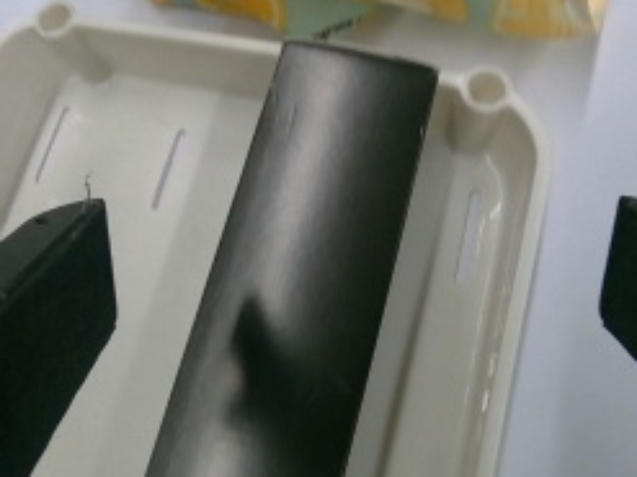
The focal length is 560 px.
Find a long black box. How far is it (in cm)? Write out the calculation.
Location: (305, 279)
Edge pixels: (213, 264), (383, 307)
Apparent size = √((383 − 213)² + (307 − 264)²) = 175 px
Real size ≈ 4.6 cm
Depth = focal length × real size ÷ apparent size = 560 × 4.6 ÷ 175 = 14.7 cm
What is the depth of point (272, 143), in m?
0.156
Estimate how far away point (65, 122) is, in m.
0.240
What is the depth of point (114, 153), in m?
0.233
